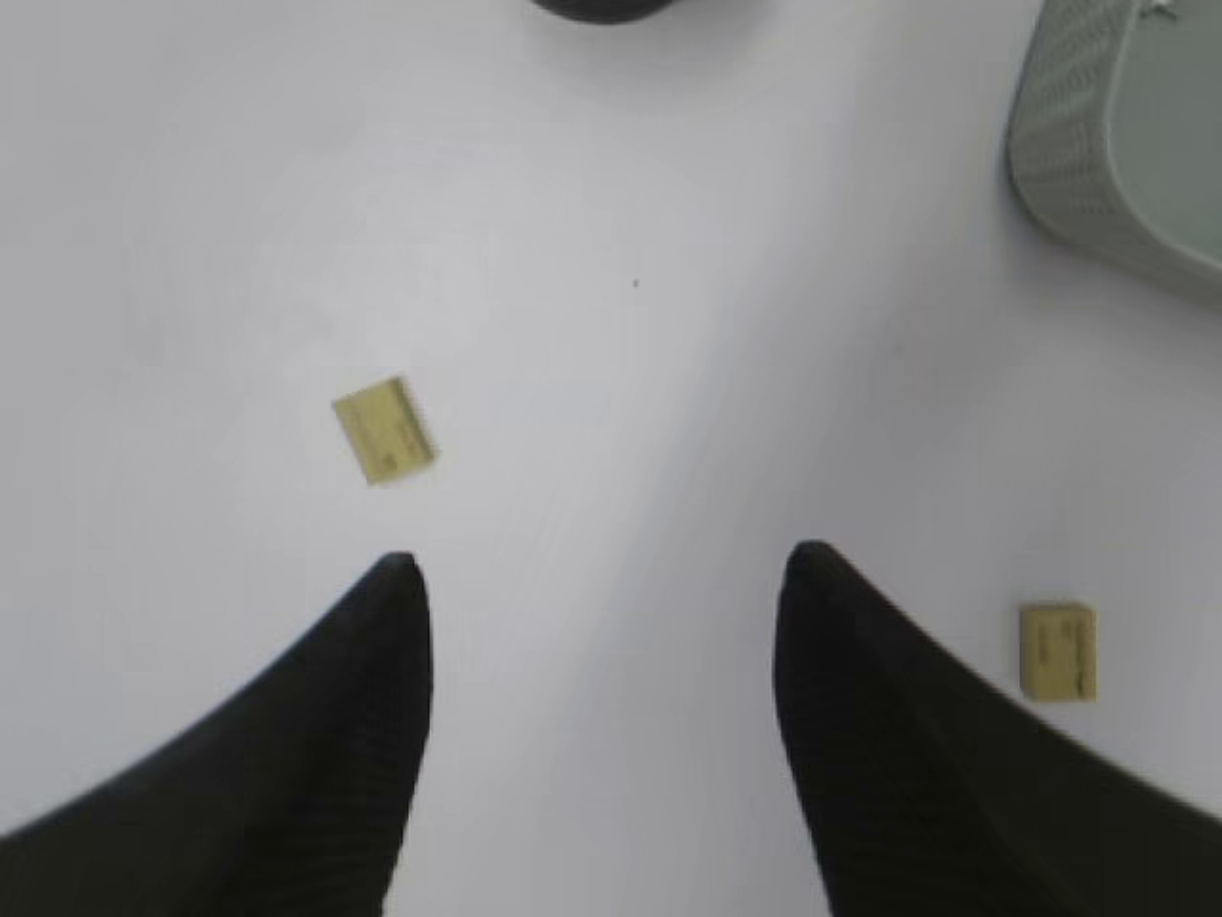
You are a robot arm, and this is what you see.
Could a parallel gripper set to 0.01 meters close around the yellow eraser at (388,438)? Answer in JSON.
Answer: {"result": false}
